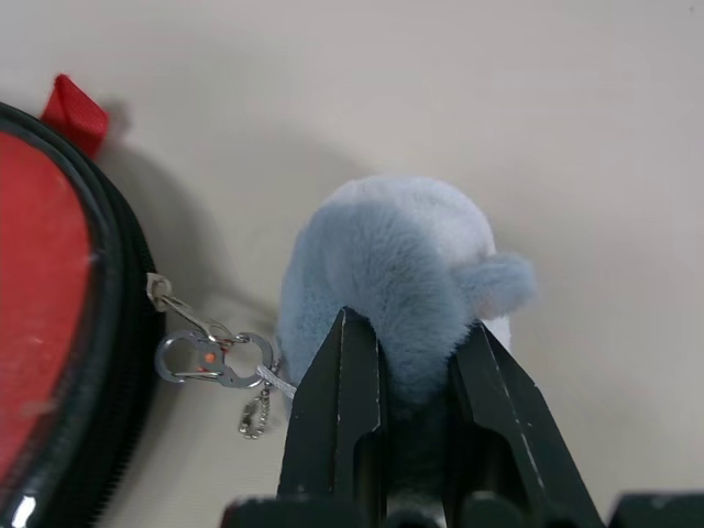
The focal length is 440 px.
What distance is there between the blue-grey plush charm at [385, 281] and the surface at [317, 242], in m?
0.025m
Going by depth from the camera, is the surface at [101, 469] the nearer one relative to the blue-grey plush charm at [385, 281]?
no
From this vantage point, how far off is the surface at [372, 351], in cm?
6.9cm
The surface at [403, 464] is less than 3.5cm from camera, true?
no
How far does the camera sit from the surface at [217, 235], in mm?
150mm
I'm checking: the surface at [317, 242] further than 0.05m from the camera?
yes
